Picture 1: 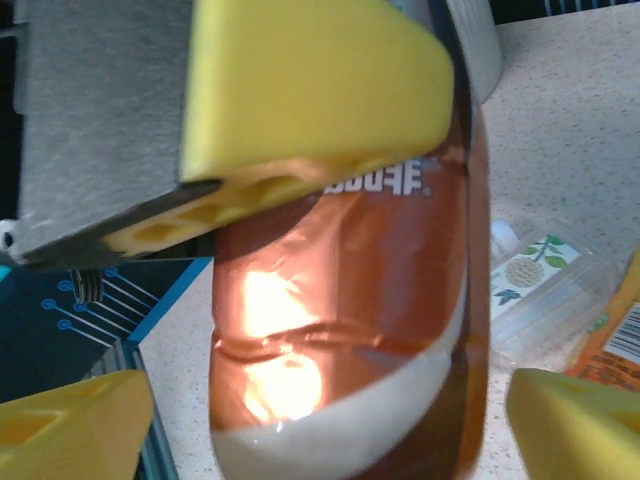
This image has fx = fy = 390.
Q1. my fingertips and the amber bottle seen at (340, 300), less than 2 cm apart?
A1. no

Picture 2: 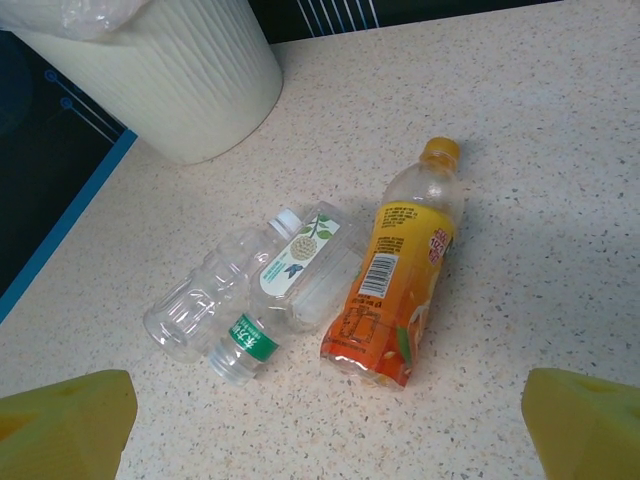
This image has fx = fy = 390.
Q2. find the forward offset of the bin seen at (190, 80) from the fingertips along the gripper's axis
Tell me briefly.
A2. Estimated 40.6 cm.

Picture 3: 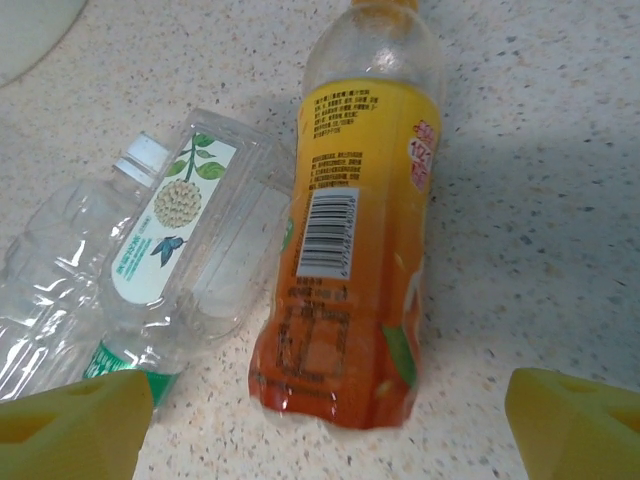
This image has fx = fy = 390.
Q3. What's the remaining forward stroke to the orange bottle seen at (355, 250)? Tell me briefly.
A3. 4.9 cm.

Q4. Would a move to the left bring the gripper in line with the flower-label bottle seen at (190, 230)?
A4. yes

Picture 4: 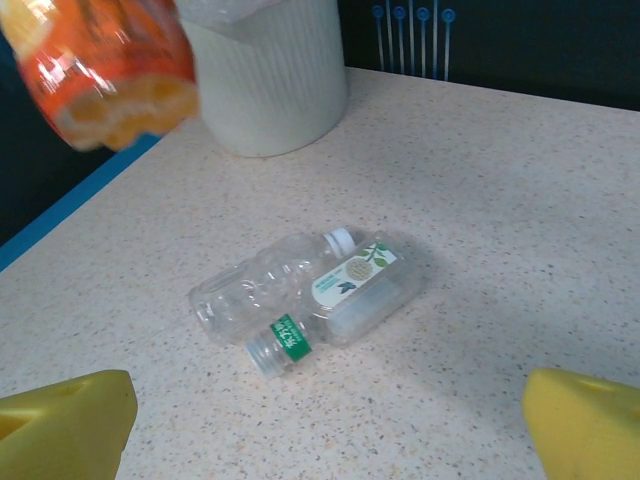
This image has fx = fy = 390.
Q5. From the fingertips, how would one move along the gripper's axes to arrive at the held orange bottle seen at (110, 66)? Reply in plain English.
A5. 7.6 cm left, 6.8 cm up and 8.0 cm forward in the gripper frame.

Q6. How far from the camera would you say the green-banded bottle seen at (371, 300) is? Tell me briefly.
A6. About 33.0 cm.

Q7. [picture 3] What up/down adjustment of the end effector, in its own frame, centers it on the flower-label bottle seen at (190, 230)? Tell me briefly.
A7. Jog 0.7 cm up.

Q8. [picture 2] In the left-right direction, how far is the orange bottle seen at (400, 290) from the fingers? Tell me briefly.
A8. For the orange bottle seen at (400, 290): 5.0 cm right.

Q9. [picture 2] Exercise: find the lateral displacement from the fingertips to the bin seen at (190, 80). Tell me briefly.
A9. Just about 15.1 cm left.

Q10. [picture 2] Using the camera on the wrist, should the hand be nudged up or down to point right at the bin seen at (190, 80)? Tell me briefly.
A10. Direction: up.

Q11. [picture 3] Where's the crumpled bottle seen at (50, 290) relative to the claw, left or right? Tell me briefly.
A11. Confirmed: left.

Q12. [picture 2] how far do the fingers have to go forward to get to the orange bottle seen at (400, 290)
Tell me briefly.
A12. 15.0 cm in the pointing direction.

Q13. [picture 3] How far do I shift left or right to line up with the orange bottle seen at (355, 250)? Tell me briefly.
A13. Close to 1.0 cm right.

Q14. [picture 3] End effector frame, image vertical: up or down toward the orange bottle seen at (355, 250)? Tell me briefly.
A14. Up, in the image.

